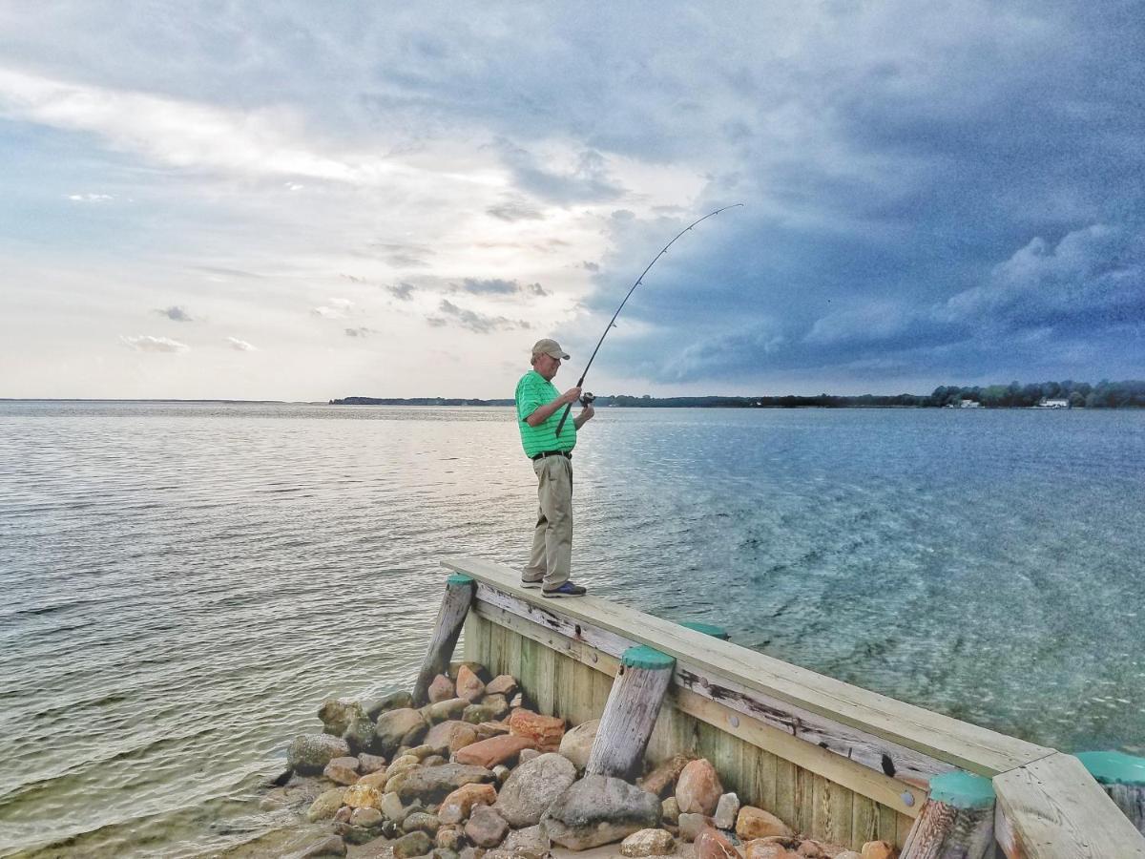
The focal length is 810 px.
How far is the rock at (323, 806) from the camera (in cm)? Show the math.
Edge pixels: (342, 786), (314, 822)
True size ≈ 34.3 cm
Size in the image = √((342 − 314)² + (822 − 786)²) = 46 px
Depth = focal length × true size ÷ size in the image = 810 × 34.3 ÷ 46 = 604.0 cm
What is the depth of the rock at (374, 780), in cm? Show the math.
Edge pixels: (359, 778), (385, 785)
True size ≈ 21.2 cm
Size in the image = √((385 − 359)² + (785 − 778)²) = 27 px
Depth = focal length × true size ÷ size in the image = 810 × 21.2 ÷ 27 = 636.0 cm
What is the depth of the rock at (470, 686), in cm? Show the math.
Edge pixels: (468, 666), (468, 701)
True size ≈ 33.5 cm
Size in the image = 701 − 666 = 35 px
Depth = focal length × true size ÷ size in the image = 810 × 33.5 ÷ 35 = 775.3 cm
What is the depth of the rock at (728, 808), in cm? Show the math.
Edge pixels: (733, 792), (721, 829)
True size ≈ 25.0 cm
Size in the image = √((733 − 721)² + (829 − 792)²) = 39 px
Depth = focal length × true size ÷ size in the image = 810 × 25.0 ÷ 39 = 519.2 cm
